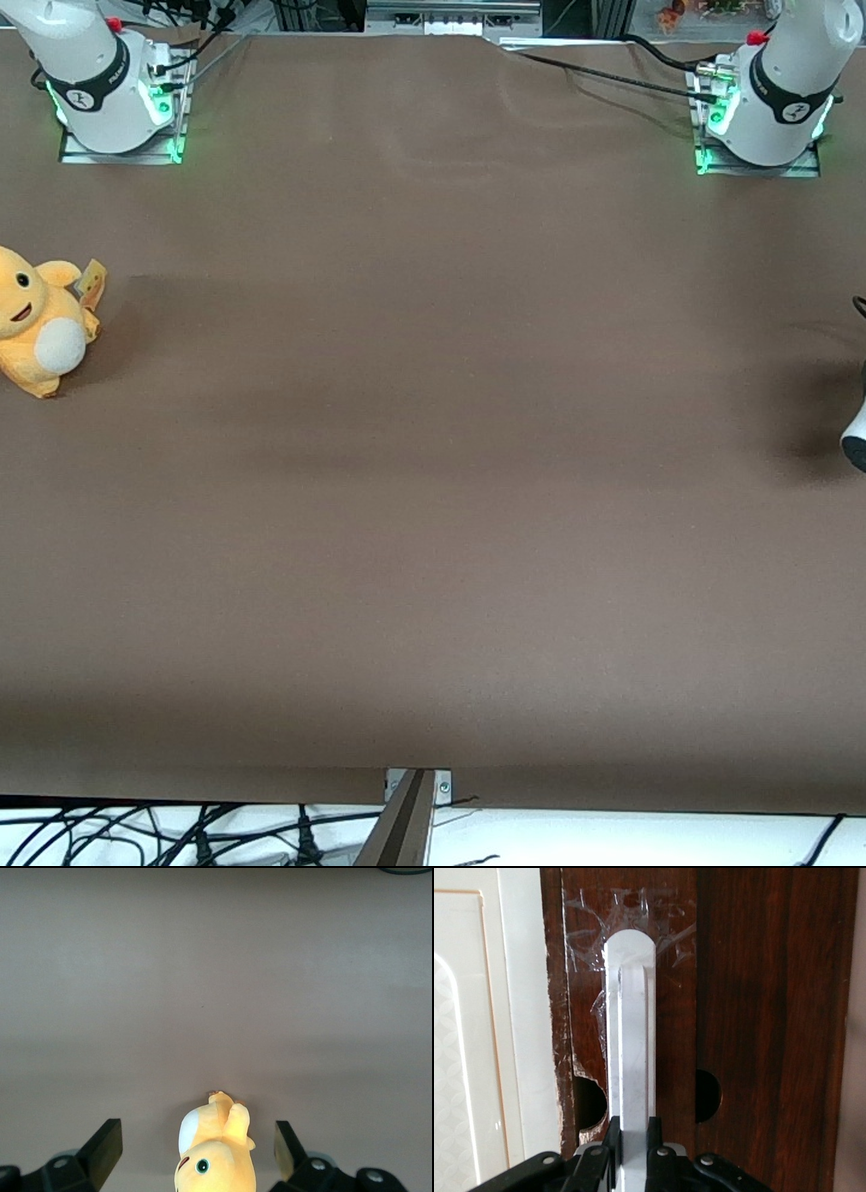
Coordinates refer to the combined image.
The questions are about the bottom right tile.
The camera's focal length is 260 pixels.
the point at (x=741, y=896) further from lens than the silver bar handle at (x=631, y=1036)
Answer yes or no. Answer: Yes
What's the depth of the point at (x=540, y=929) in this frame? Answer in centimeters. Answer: Approximately 17 centimeters
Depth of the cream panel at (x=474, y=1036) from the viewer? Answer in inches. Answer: Approximately 7 inches
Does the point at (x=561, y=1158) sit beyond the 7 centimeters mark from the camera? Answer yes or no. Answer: Yes
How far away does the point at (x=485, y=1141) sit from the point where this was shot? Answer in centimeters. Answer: Approximately 19 centimeters
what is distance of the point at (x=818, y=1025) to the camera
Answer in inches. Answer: Approximately 7 inches
